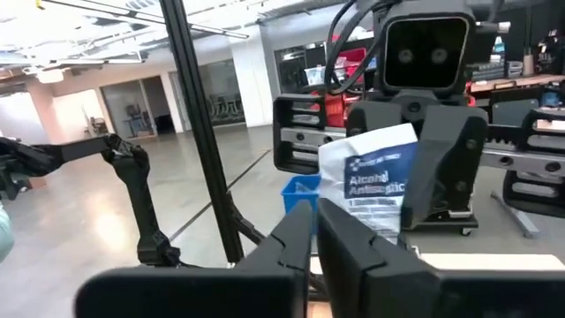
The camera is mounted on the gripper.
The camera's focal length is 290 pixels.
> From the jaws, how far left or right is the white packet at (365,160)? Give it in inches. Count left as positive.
-0.9
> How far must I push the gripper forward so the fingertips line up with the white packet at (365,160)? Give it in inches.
0.7
